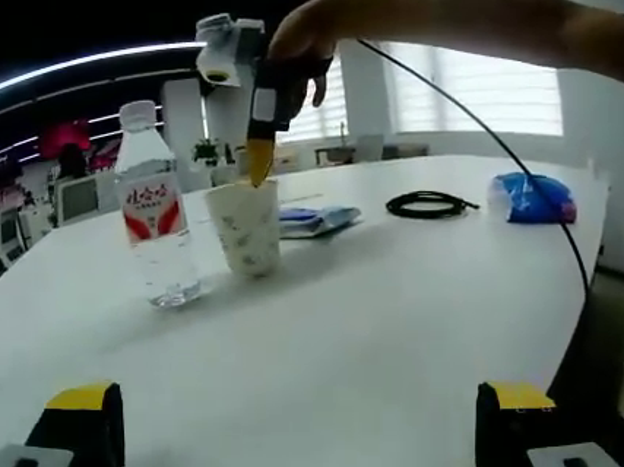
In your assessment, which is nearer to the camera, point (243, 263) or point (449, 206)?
point (243, 263)

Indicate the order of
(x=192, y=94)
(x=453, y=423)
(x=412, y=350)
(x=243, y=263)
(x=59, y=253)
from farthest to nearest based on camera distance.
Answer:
(x=192, y=94) → (x=59, y=253) → (x=243, y=263) → (x=412, y=350) → (x=453, y=423)

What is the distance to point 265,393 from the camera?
0.145 m

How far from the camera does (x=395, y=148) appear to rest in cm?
250.8

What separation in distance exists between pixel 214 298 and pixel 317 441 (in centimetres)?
17.1

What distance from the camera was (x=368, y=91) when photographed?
3191mm

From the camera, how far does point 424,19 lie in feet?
0.758

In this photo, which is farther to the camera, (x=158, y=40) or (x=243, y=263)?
(x=158, y=40)

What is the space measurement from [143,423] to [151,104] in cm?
23.0

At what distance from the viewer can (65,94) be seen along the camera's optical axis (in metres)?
3.353

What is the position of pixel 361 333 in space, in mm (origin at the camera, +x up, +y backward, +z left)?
(-64, -190, -32)

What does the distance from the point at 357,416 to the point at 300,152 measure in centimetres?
431.7

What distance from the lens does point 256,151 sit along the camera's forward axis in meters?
0.285

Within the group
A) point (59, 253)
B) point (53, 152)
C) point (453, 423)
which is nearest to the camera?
point (453, 423)

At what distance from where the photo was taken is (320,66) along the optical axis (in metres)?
0.295

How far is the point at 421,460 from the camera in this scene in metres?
0.094

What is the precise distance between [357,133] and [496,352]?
3.626 m

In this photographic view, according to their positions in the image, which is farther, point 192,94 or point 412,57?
point 192,94

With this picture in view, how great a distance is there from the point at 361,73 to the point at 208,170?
6.882 feet

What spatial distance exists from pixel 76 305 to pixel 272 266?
0.718 ft

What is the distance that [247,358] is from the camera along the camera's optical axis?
0.174 m

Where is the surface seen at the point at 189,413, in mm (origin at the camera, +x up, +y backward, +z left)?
(-91, -129, 62)

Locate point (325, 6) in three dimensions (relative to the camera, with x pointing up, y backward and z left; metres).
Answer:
(0.232, -0.254, -0.014)
